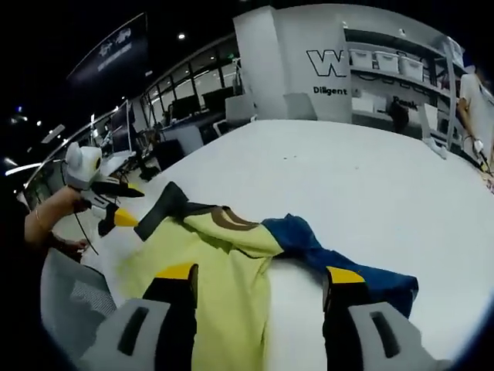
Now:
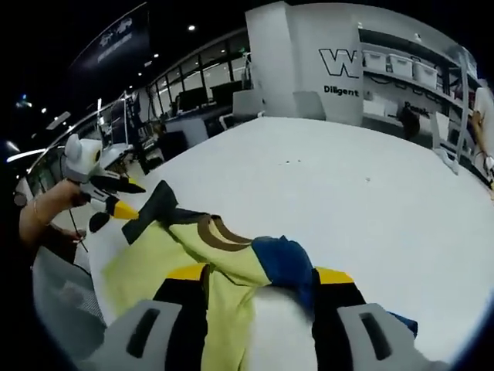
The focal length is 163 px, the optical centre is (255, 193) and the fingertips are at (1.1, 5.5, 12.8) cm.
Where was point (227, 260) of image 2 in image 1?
[243, 238]
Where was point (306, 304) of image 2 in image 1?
[315, 267]
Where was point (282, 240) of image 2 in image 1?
[288, 218]
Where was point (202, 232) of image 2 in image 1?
[217, 219]
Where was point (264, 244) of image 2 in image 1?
[273, 221]
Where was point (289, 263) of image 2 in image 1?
[296, 234]
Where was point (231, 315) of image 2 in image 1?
[251, 285]
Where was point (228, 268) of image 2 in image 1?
[245, 243]
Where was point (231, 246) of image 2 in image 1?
[245, 227]
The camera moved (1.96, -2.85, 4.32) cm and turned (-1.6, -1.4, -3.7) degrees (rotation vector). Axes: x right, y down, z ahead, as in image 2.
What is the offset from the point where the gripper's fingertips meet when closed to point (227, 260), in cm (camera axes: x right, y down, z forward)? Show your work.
Same point in image 1: (243, 238)
Lens distortion: too large to triangulate
Estimated depth ≈ 19.3 cm
Right of the camera ≈ -3.7 cm
Down from the camera ≈ 8.6 cm
Offset = (right, down, depth) − fingertips = (-3.7, 8.6, 19.3) − (1.1, 5.5, 12.8) = (-4.8, 3.1, 6.5) cm
If I closed now, would that point be between the fingertips? no
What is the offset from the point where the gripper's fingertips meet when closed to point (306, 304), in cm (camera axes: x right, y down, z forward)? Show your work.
Same point in image 1: (315, 267)
Lens distortion: too large to triangulate
Estimated depth ≈ 15.0 cm
Right of the camera ≈ 5.9 cm
Down from the camera ≈ 12.8 cm
Offset = (right, down, depth) − fingertips = (5.9, 12.8, 15.0) − (1.1, 5.5, 12.8) = (4.8, 7.3, 2.2) cm
If I closed now, would that point be between the fingertips? no
